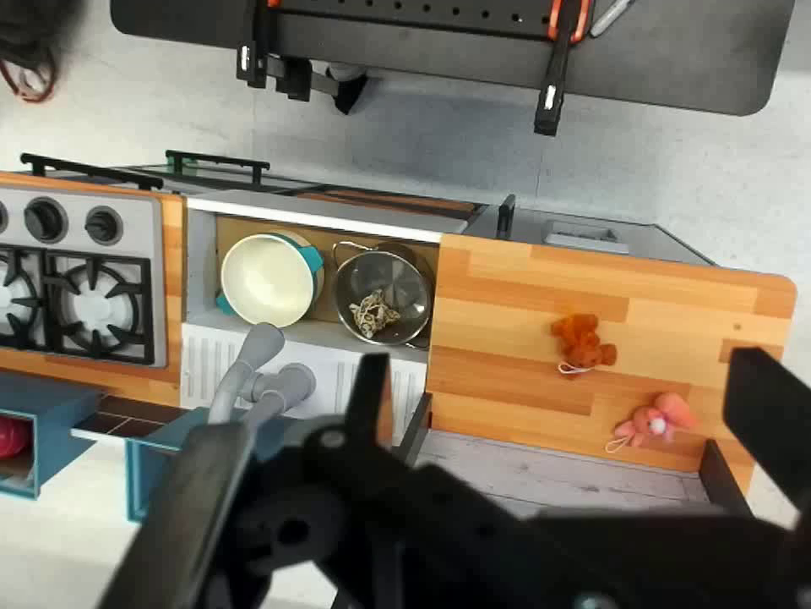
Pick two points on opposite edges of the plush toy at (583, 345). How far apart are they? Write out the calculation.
Actual span ~ 6.5 cm
Edge pixels: (576, 315), (589, 369)
Span in pixels = sqrt((589 - 576)**2 + (369 - 315)**2) = 56 px
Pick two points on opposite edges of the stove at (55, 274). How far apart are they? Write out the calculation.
Actual span ~ 22.7 cm
Edge pixels: (49, 352), (62, 191)
Span in pixels = sqrt((62 - 49)**2 + (352 - 191)**2) = 162 px
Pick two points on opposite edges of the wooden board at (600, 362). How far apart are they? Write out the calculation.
Actual span ~ 24.4 cm
Edge pixels: (582, 454), (621, 256)
Span in pixels = sqrt((621 - 582)**2 + (454 - 256)**2) = 202 px
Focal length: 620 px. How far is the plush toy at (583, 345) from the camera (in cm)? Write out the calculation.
Distance from the camera = focal length * actual span / span in pixels = 620 * 6.5 / 56 = 72.0 cm
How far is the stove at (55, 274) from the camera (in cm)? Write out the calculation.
Distance from the camera = focal length * actual span / span in pixels = 620 * 22.7 / 162 = 86.9 cm
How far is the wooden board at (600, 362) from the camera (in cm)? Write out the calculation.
Distance from the camera = focal length * actual span / span in pixels = 620 * 24.4 / 202 = 74.9 cm
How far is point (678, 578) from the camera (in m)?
0.085
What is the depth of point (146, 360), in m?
0.850
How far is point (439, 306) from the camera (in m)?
0.748
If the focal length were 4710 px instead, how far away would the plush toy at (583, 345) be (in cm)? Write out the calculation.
Distance from the camera = focal length * actual span / span in pixels = 4710 * 6.5 / 56 = 546.7 cm
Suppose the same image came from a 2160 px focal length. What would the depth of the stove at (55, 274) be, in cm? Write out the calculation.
Distance from the camera = focal length * actual span / span in pixels = 2160 * 22.7 / 162 = 302.7 cm
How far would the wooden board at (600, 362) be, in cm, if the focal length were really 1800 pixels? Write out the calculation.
Distance from the camera = focal length * actual span / span in pixels = 1800 * 24.4 / 202 = 217.4 cm
